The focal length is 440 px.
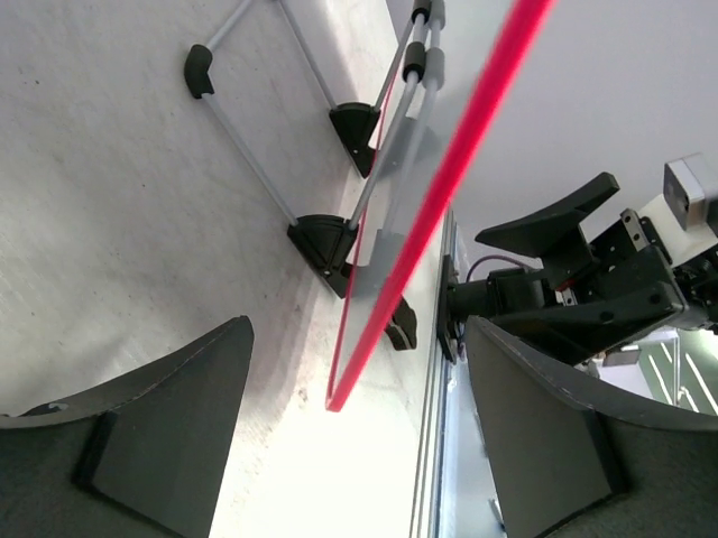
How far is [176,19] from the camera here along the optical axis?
0.201 m

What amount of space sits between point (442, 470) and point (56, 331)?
45.7 cm

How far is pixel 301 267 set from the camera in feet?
0.889

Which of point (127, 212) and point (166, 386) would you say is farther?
point (127, 212)

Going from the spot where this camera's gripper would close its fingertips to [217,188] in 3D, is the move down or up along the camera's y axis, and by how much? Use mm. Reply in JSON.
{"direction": "up", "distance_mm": 59}

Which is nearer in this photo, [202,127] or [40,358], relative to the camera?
[40,358]

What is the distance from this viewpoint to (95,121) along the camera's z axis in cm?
15.5

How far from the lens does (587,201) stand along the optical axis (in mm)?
374

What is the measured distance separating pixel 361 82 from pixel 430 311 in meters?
0.298

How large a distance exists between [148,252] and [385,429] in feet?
0.857

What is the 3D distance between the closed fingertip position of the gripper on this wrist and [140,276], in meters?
0.084

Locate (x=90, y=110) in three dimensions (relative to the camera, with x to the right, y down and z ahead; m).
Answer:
(-0.096, -0.058, 0.153)

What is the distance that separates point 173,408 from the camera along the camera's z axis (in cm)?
8.8

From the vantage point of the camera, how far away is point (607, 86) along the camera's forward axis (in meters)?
0.739

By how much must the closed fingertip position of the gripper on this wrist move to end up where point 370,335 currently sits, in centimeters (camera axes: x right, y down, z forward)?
(0.4, 0.4, 0.6)

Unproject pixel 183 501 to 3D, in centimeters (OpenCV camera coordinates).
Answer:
(-3.8, 4.8, 9.3)

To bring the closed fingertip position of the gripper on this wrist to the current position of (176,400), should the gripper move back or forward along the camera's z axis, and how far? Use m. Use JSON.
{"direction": "back", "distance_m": 0.060}

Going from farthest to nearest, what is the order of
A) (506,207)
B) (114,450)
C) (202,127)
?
(506,207), (202,127), (114,450)

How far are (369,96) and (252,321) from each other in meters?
0.322

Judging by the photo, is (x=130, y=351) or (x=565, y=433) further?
(x=130, y=351)

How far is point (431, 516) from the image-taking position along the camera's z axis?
43.1cm

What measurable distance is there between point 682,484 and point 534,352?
0.055 metres

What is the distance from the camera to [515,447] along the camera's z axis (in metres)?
0.101

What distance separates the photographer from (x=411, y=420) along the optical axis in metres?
0.431

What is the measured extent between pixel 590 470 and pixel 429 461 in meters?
0.423

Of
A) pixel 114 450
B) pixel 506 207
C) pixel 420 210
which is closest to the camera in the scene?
pixel 114 450

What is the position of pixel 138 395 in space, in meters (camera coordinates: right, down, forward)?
(-0.042, 0.022, 0.081)
